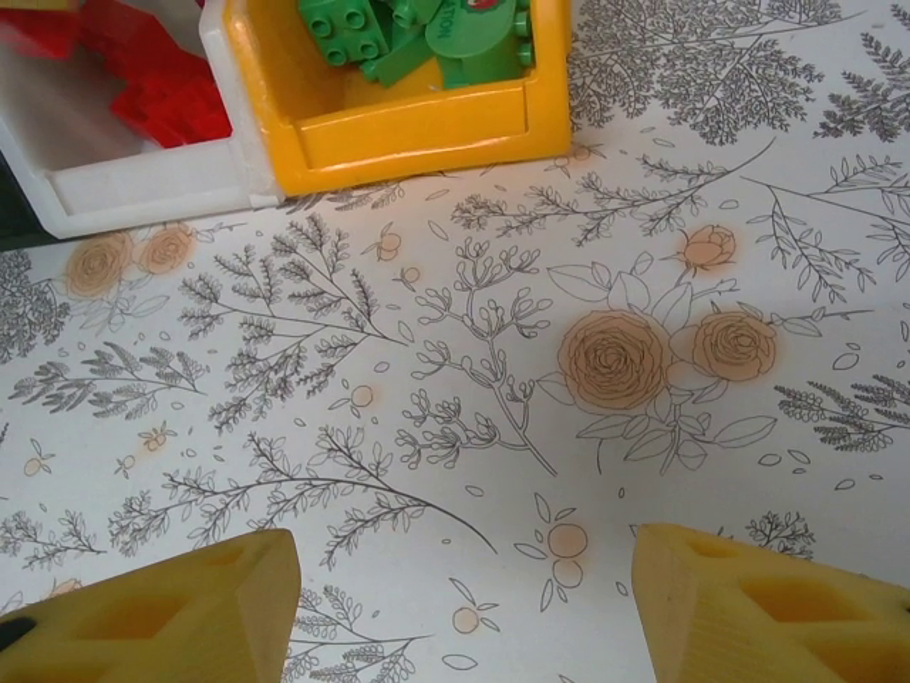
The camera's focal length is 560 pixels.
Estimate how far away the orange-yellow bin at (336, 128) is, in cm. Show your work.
Real size ≈ 11.9 cm
Opposite edges: (249, 97), (566, 97)
Apparent size = 566 − 249 = 317 px
Depth = focal length × real size / apparent size = 560 × 11.9 / 317 = 21.0 cm
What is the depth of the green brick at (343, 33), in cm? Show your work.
Real size ≈ 3.5 cm
Opposite edges: (310, 33), (390, 33)
Apparent size = 390 − 310 = 80 px
Depth = focal length × real size / apparent size = 560 × 3.5 / 80 = 24.5 cm
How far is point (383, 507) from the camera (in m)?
0.202
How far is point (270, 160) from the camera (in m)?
0.222
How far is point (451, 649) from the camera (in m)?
0.180
